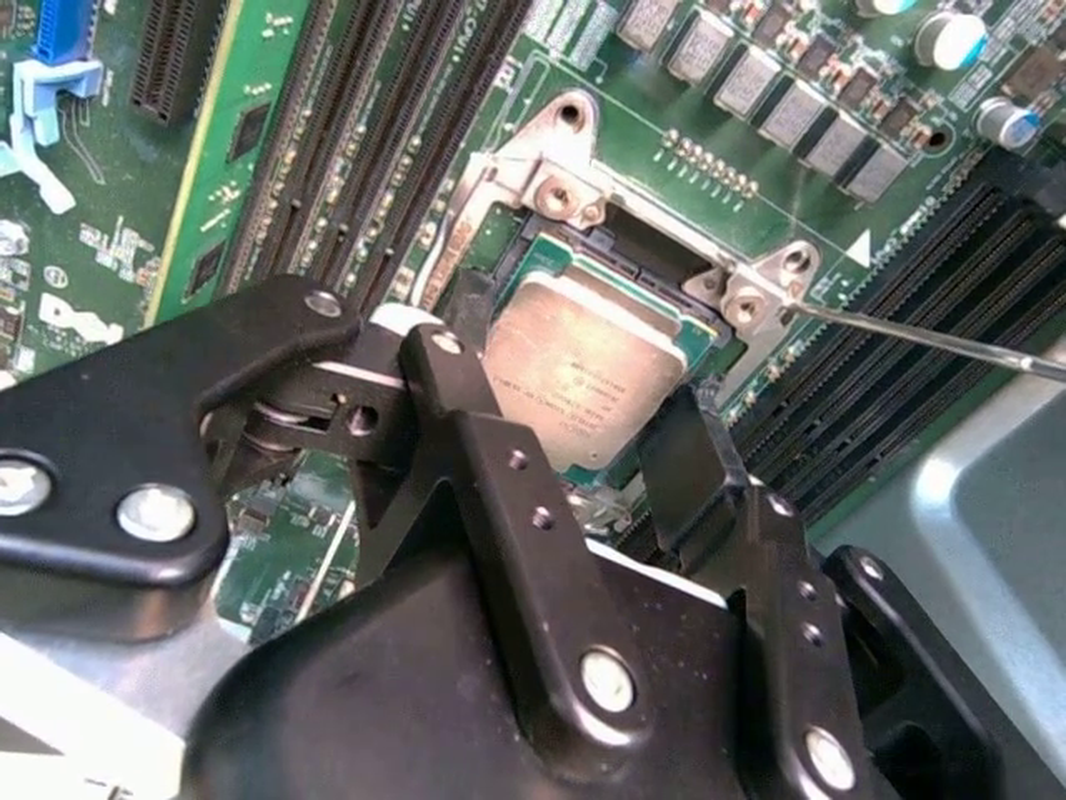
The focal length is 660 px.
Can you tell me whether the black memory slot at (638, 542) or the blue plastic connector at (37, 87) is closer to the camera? the blue plastic connector
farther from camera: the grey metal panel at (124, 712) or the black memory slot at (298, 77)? the black memory slot
